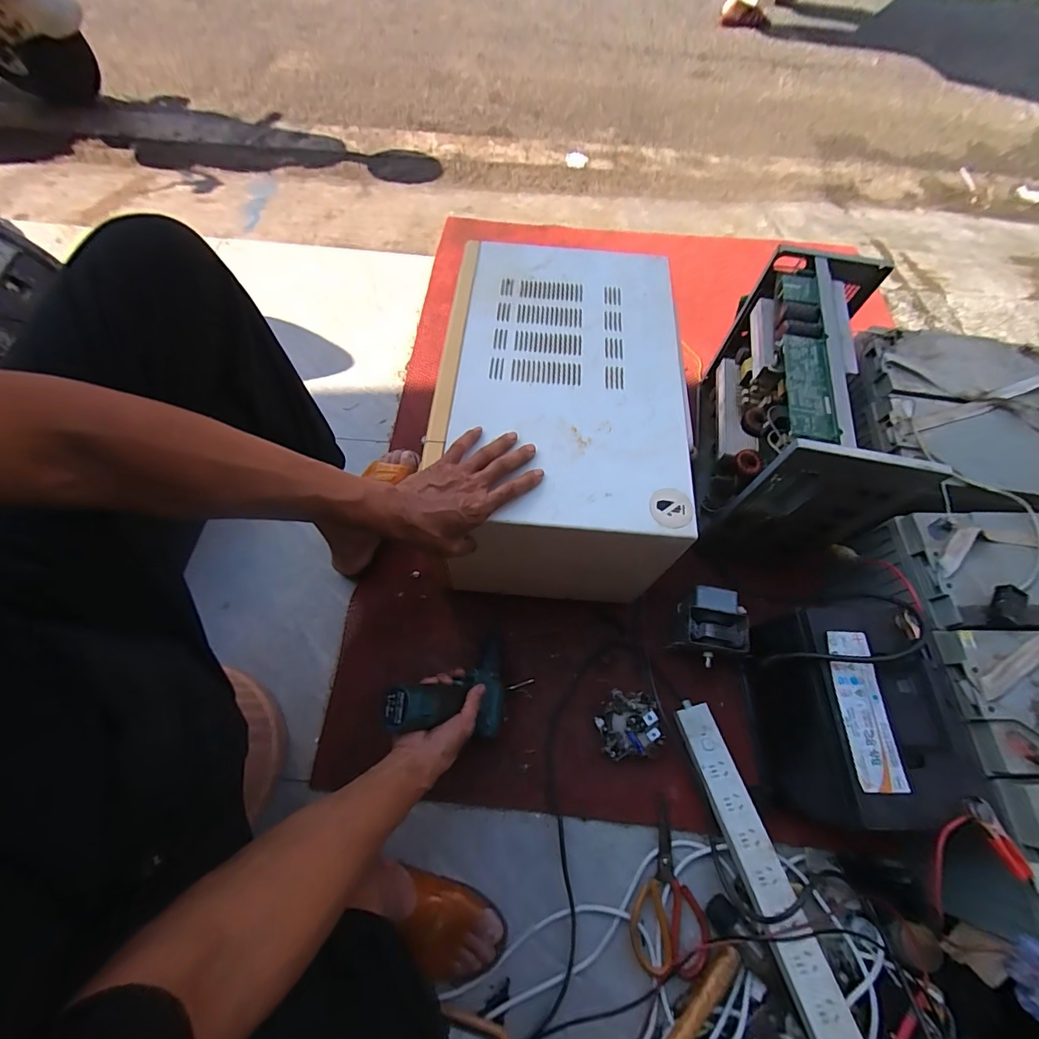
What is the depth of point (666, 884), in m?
0.610
